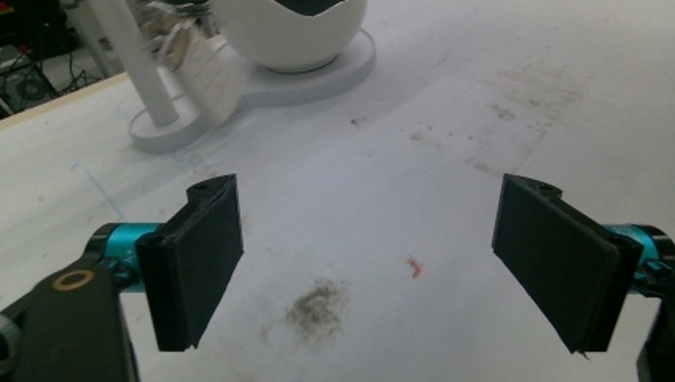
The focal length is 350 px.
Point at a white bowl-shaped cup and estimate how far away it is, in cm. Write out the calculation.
Pixel: (292, 42)
Edge pixels: (225, 36), (354, 36)
Apparent size = 354 - 225 = 129 px
True size: about 10.9 cm
Distance = focal length * true size / apparent size = 350 * 10.9 / 129 = 29.6 cm
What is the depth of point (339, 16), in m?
0.27
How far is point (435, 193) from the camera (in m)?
0.22
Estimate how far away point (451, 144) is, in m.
0.25
